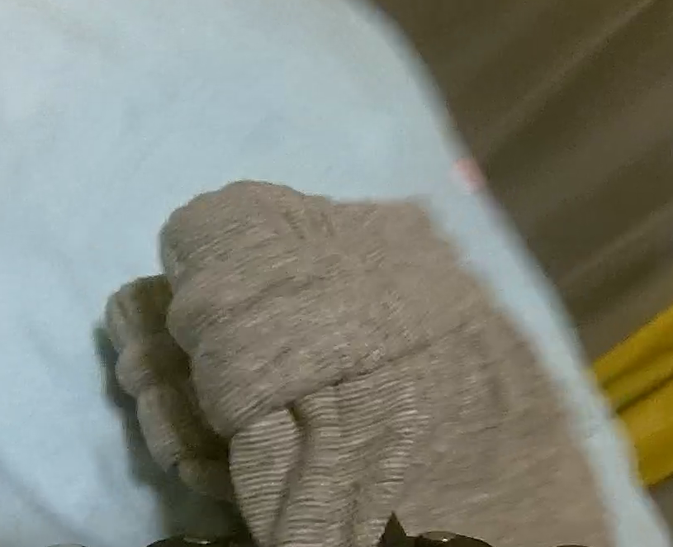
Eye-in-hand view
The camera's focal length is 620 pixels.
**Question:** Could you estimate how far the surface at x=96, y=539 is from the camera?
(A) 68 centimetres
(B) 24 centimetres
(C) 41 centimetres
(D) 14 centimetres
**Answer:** D

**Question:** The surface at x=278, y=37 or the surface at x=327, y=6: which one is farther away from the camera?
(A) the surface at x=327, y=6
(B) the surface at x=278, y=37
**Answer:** A

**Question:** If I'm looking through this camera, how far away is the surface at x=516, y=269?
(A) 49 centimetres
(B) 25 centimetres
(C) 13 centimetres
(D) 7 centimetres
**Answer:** A

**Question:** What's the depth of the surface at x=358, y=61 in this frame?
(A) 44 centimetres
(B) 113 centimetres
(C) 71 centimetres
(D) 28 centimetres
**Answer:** A

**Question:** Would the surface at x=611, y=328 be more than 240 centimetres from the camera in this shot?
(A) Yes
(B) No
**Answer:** B

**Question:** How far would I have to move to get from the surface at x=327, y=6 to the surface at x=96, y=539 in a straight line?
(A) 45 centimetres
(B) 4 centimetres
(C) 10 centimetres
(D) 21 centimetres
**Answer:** A

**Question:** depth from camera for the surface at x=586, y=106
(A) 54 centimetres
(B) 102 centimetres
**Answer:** B

